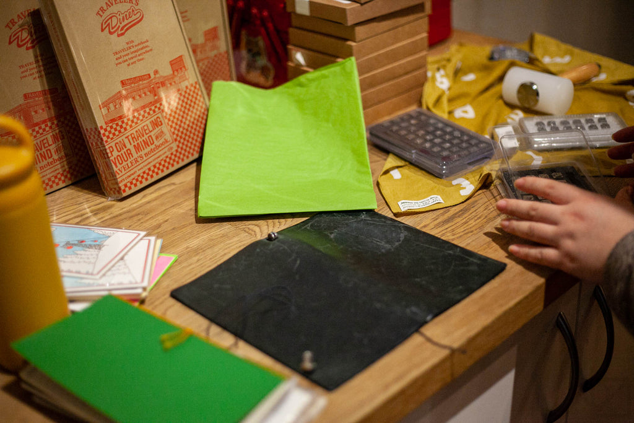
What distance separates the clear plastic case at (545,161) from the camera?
0.950 m
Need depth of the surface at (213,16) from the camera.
1.072 m
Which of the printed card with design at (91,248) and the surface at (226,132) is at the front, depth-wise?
the printed card with design at (91,248)
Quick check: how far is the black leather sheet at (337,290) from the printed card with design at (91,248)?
0.250 m
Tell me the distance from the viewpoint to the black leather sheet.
0.808 m
